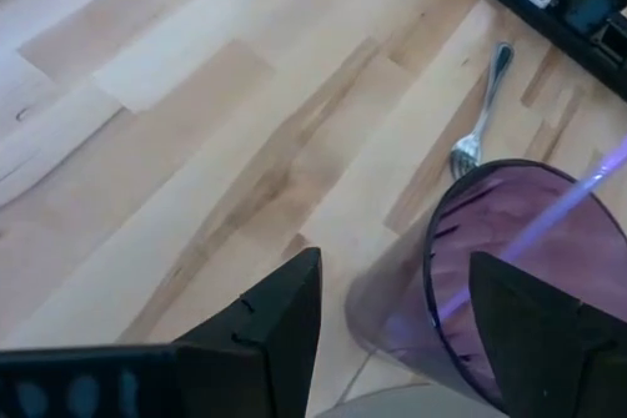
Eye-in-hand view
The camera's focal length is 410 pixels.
am I lined up on the silver fork at (x=483, y=110) to within 2 inches
Options: No | Yes
No
How far does the silver fork at (x=483, y=110) lie from the point of view of this shot?
Options: 14 inches | 9 inches | 23 inches | 6 inches
14 inches
